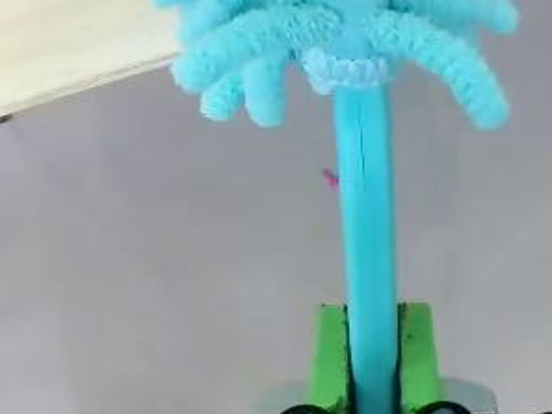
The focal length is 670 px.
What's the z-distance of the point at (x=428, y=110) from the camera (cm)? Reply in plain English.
The point at (x=428, y=110) lies at roughly 49.8 centimeters from the camera.
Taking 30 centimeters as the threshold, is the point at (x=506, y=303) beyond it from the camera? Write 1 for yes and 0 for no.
1
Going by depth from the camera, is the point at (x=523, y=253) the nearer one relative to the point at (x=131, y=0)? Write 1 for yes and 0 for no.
0
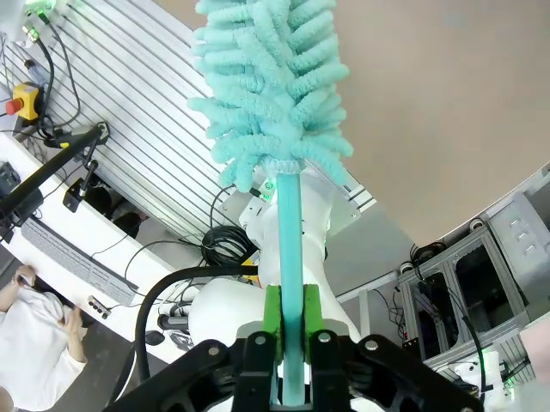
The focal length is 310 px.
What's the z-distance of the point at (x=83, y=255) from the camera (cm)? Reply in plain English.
The point at (x=83, y=255) lies at roughly 77.0 centimeters from the camera.
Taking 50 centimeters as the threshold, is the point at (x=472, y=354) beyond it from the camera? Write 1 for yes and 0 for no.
1
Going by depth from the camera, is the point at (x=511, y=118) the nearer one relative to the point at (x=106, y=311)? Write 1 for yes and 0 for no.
1
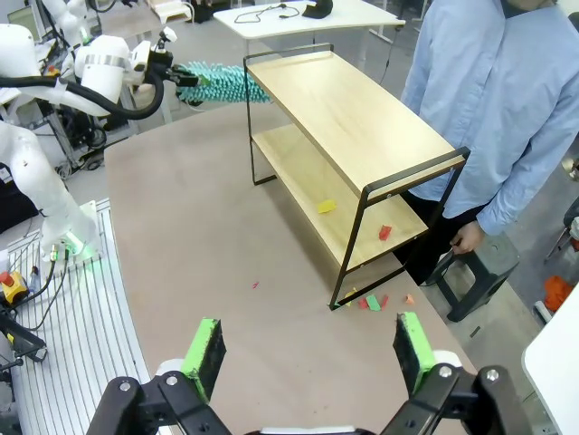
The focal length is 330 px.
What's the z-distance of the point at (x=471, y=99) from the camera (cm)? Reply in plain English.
The point at (x=471, y=99) lies at roughly 60.5 centimeters from the camera.
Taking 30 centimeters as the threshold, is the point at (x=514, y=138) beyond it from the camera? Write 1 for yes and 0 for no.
1
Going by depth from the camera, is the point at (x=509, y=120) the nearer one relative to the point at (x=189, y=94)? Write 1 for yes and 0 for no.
1
